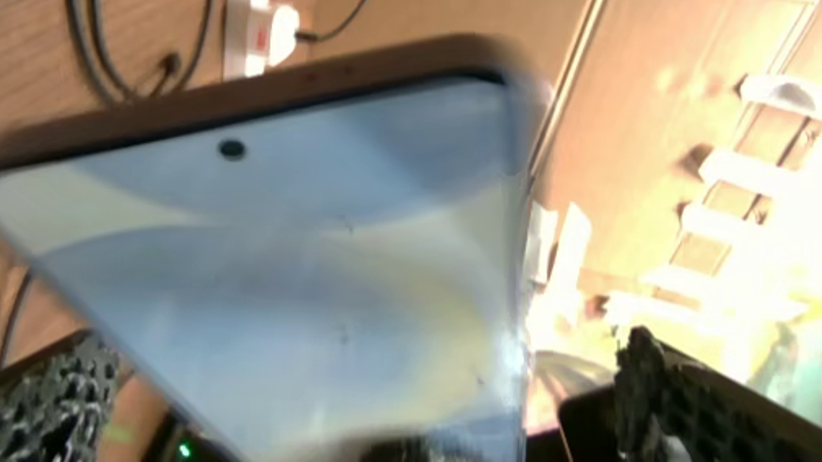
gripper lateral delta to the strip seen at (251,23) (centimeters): 11.0 left
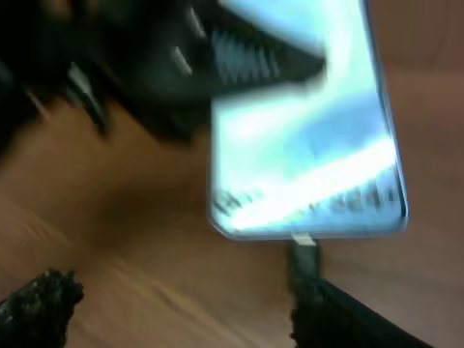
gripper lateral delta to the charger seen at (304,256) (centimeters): 4.9 right
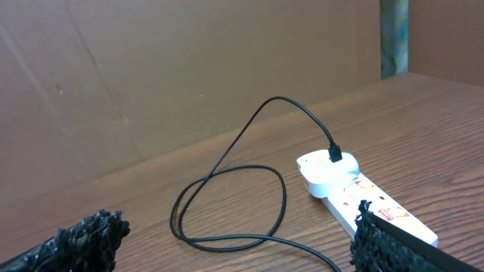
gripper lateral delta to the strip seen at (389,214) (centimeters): 15.9 right
